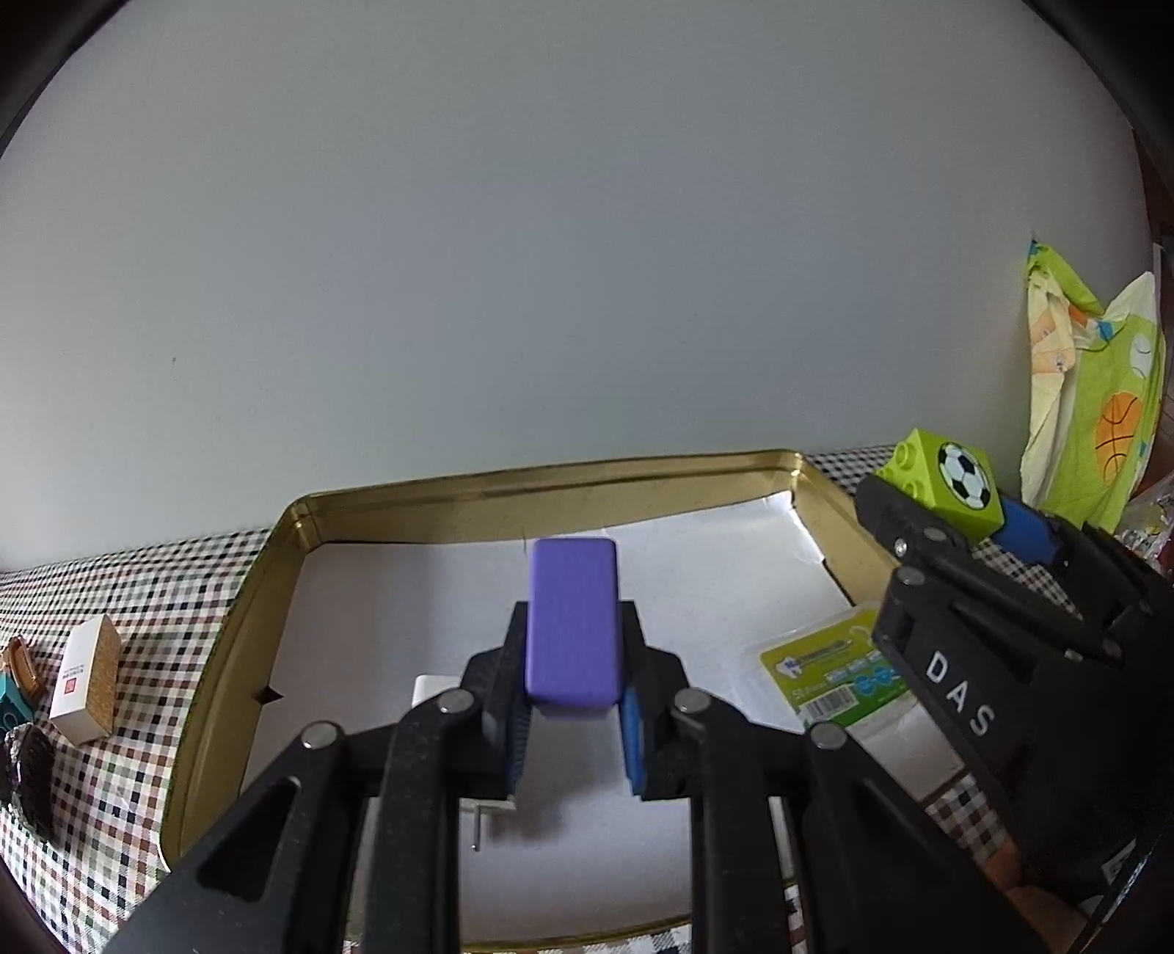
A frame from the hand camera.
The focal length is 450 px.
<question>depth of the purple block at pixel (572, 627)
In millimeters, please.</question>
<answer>85 millimeters</answer>
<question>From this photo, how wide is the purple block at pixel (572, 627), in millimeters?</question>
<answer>18 millimeters</answer>
